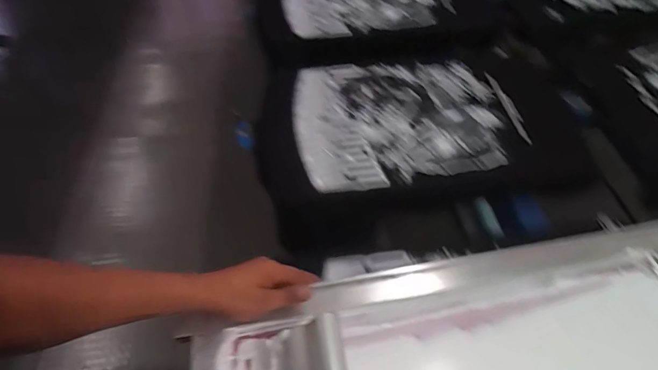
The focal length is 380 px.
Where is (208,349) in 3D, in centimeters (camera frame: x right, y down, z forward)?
(-14.0, 19.2, 44.1)

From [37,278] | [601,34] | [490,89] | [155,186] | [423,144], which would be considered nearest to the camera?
[37,278]

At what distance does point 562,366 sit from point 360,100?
1.963ft

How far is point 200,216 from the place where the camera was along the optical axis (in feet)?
6.45

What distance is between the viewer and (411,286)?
0.49m

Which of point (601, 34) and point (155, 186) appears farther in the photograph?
point (155, 186)

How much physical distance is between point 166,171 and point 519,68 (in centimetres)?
157.6

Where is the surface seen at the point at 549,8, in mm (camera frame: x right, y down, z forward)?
(586, -467, 1004)

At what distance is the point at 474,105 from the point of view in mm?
820

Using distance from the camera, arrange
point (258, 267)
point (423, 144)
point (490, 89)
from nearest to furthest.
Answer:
point (258, 267) → point (423, 144) → point (490, 89)

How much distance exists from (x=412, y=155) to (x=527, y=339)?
1.261ft

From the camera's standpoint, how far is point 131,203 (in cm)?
187.3

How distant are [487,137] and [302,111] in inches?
15.48

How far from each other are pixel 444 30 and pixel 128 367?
146.8 centimetres

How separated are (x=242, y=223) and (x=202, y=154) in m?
0.45

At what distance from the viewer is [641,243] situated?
520 millimetres

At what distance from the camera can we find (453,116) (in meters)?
0.80

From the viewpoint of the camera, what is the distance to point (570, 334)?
1.582ft

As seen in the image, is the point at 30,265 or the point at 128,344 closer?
the point at 30,265

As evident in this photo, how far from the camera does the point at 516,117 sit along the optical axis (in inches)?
31.34

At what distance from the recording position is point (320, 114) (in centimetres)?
80.9

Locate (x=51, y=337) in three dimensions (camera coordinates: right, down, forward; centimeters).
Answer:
(-27.4, 15.1, 37.5)
